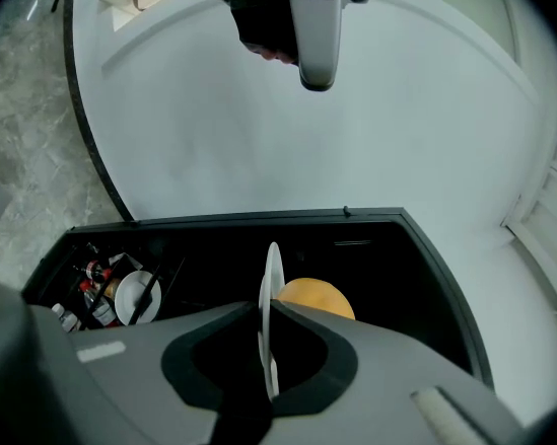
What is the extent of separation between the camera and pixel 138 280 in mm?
267

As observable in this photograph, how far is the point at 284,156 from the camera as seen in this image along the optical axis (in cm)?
42.5

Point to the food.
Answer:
(318,298)

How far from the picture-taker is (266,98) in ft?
1.091

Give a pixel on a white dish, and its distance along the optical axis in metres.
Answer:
(132,296), 0.244 metres

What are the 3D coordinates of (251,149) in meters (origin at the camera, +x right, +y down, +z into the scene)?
(-0.076, -0.210, 0.413)

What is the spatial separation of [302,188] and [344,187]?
5.32 inches

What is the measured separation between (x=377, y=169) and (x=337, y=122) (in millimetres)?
197

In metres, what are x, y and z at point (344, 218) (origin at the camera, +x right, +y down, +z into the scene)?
(0.093, -0.006, 0.209)

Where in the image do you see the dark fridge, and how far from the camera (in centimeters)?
(246, 238), 22.5 centimeters

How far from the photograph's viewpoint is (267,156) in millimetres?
426

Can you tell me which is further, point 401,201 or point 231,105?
point 401,201

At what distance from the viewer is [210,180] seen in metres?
0.470

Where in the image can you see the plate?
[273, 270]

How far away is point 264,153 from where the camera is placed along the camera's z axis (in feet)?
1.379

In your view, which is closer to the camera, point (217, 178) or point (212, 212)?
point (217, 178)

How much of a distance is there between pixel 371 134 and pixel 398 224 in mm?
320

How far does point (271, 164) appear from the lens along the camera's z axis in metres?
0.440

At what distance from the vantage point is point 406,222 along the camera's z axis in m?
0.199

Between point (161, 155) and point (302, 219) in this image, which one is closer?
point (302, 219)

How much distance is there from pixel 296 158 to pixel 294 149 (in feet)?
0.089
